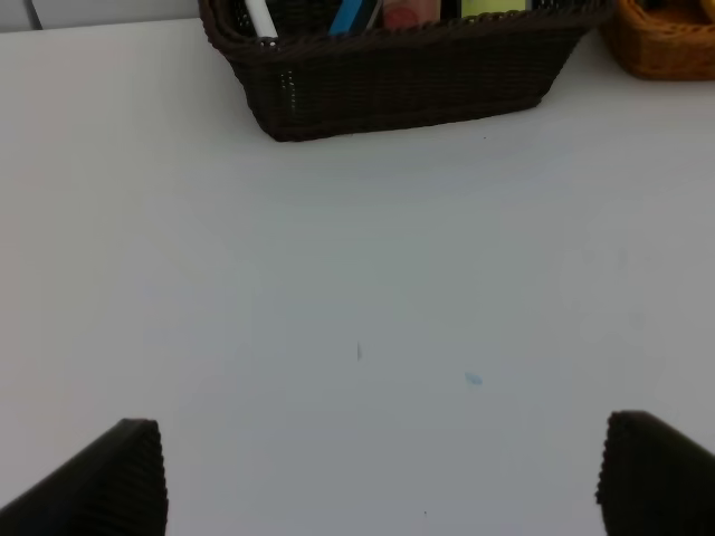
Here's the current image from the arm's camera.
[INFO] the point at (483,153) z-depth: 59.8 centimeters
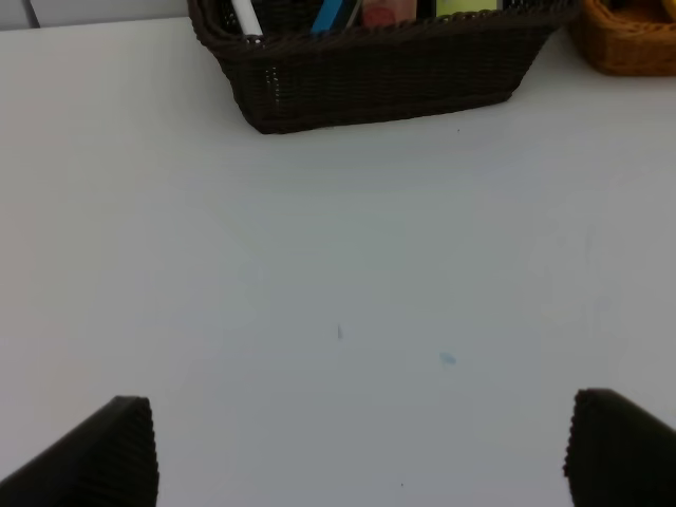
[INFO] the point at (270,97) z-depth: 55.3 centimeters
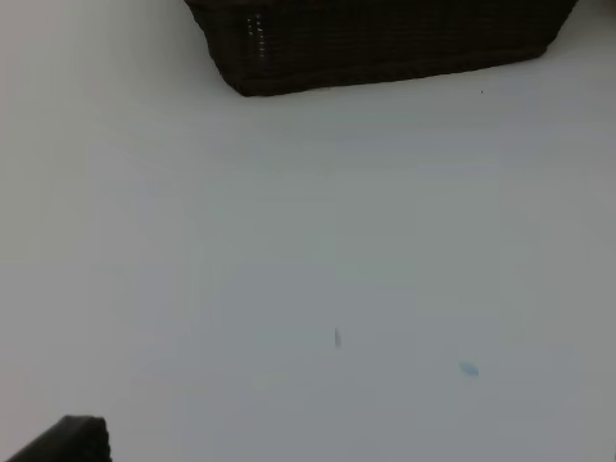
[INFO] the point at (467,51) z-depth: 60.0 centimeters
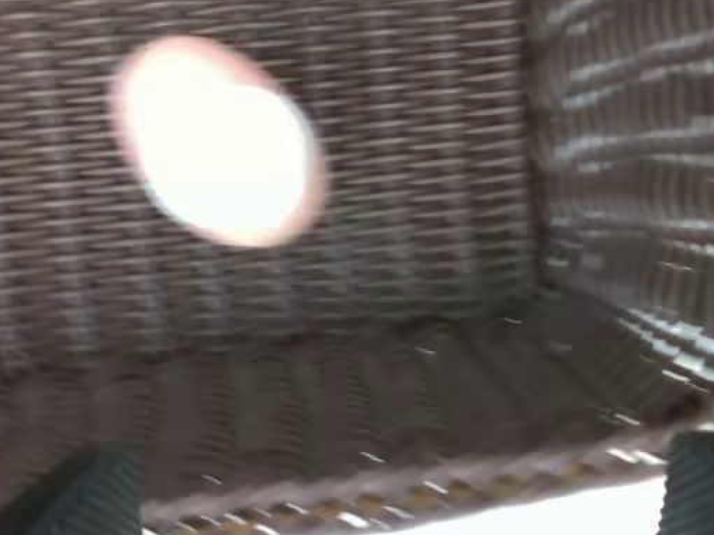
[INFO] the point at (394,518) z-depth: 19.4 centimeters
